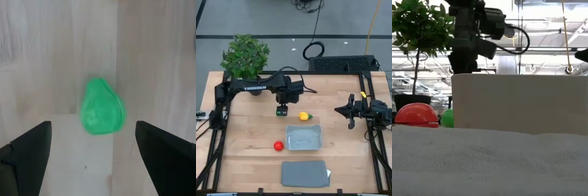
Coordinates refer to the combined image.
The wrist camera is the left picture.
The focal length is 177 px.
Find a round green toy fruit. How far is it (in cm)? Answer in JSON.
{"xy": [101, 106], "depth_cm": 17.2}
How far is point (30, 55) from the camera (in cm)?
19.4
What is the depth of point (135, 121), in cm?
21.9
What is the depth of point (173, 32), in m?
0.183
